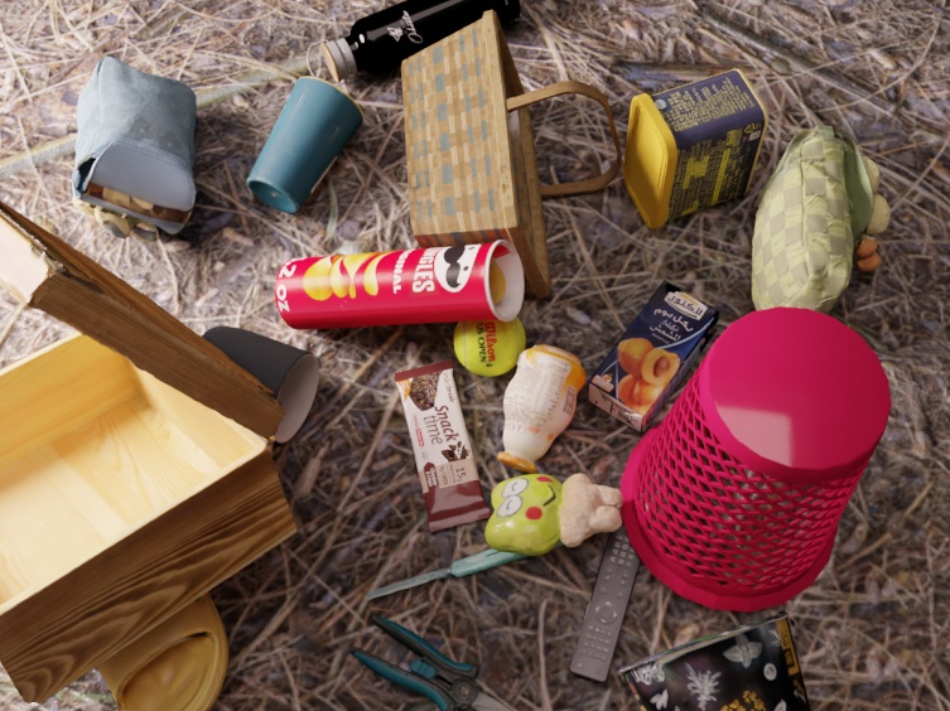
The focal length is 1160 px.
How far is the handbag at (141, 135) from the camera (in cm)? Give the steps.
Edges: (116, 58), (116, 235)
Physical size ≈ 17.5 cm
Size in the image = 235 - 58 = 177 px
Depth = focal length · physical size / size in the image = 1160 · 17.5 / 177 = 114.7 cm
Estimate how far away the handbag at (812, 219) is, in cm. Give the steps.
Edges: (848, 137), (756, 309)
Physical size ≈ 17.9 cm
Size in the image = √((848 - 756)² + (309 - 137)²) = 195 px
Depth = focal length · physical size / size in the image = 1160 · 17.9 / 195 = 106.5 cm
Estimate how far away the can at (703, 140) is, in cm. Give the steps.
Edges: (622, 173), (766, 118)
Physical size ≈ 14.5 cm
Size in the image = √((766 - 622)² + (173 - 118)²) = 154 px
Depth = focal length · physical size / size in the image = 1160 · 14.5 / 154 = 109.2 cm
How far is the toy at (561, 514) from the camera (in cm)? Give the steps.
Edges: (485, 524), (622, 522)
Physical size ≈ 11.4 cm
Size in the image = √((622 - 485)² + (524 - 522)²) = 137 px
Depth = focal length · physical size / size in the image = 1160 · 11.4 / 137 = 96.5 cm
